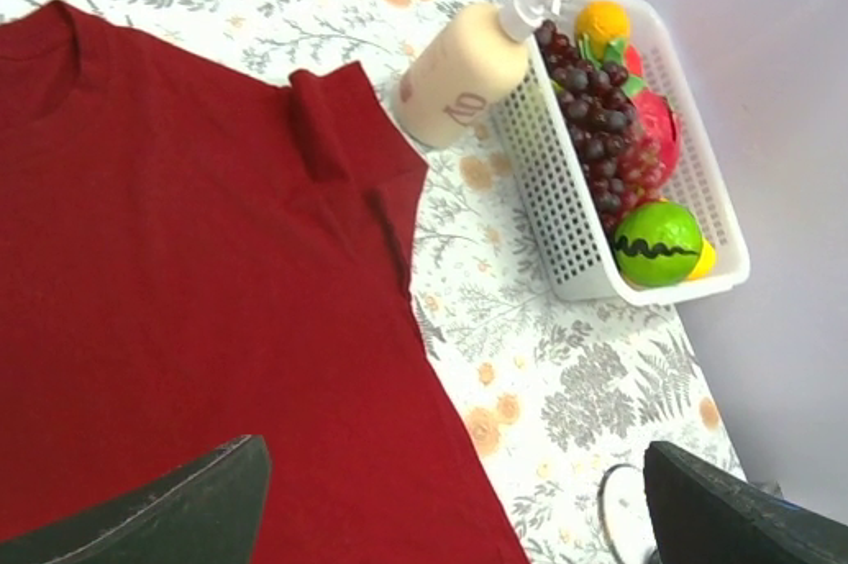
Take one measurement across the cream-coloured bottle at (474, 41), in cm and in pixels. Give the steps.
Real size ≈ 7.4 cm
Edges: (451, 20), (519, 82)
Apparent size = √((519 − 451)² + (82 − 20)²) = 92 px
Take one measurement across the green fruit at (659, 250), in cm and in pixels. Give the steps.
Real size ≈ 7.9 cm
Edges: (648, 203), (668, 285)
Apparent size = √((668 − 648)² + (285 − 203)²) = 84 px
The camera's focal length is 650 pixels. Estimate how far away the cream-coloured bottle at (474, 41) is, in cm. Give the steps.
Distance from the camera = focal length × real size / apparent size = 650 × 7.4 / 92 = 52.3 cm
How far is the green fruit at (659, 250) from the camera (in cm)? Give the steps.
Distance from the camera = focal length × real size / apparent size = 650 × 7.9 / 84 = 61.1 cm
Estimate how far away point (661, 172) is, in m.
0.700
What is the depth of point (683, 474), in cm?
12.4
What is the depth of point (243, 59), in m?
0.517
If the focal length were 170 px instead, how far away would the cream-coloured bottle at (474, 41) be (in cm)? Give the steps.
Distance from the camera = focal length × real size / apparent size = 170 × 7.4 / 92 = 13.7 cm
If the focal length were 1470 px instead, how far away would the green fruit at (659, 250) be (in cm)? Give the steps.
Distance from the camera = focal length × real size / apparent size = 1470 × 7.9 / 84 = 138.2 cm
